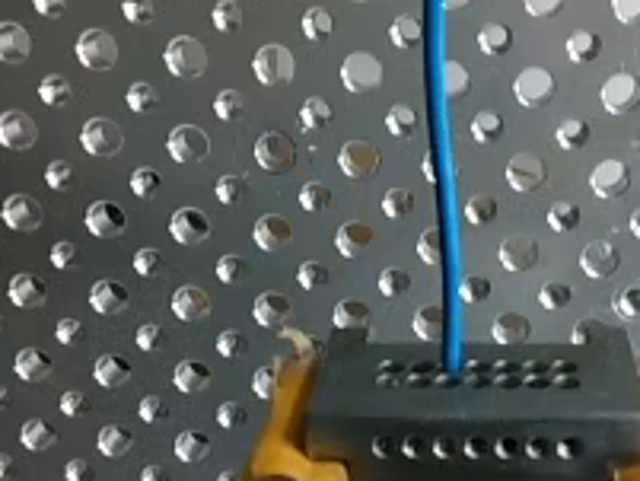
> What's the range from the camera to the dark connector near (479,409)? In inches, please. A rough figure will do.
4 in.
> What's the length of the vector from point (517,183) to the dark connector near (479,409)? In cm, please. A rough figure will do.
12 cm.
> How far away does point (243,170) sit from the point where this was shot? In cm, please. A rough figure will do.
23 cm.
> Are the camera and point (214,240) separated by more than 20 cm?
Yes.
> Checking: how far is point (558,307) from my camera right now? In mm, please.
232 mm.
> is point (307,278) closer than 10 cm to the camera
No.
